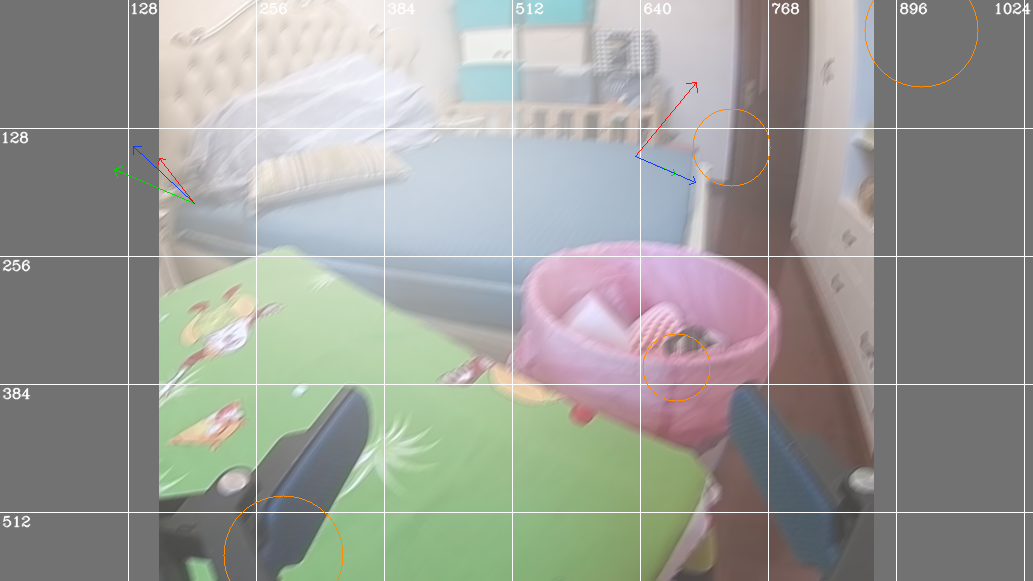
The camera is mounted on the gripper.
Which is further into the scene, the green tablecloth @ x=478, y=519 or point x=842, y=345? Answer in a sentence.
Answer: Comparing the green tablecloth @ x=478, y=519 with point x=842, y=345, the object at greater depth is point x=842, y=345.
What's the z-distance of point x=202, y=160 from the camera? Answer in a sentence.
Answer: The distance between the lens and point x=202, y=160 is 130.0 centimeters.
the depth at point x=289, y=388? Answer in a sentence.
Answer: In this image, the depth of point x=289, y=388 is roughly 29.8 centimeters.
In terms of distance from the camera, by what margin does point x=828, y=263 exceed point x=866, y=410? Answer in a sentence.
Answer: From the camera, point x=828, y=263 is more distant than point x=866, y=410 by 65.0 centimeters.
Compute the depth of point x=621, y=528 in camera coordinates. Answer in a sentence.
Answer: The depth of point x=621, y=528 is 20.1 centimeters.
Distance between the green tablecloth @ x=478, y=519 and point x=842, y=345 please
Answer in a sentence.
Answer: The real-world distance between the green tablecloth @ x=478, y=519 and point x=842, y=345 is approximately 168.1 centimeters.
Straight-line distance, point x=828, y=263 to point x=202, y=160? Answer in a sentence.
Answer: Measured point to point, point x=828, y=263 and point x=202, y=160 are 271.2 centimeters apart.
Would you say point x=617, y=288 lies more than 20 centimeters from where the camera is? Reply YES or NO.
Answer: YES
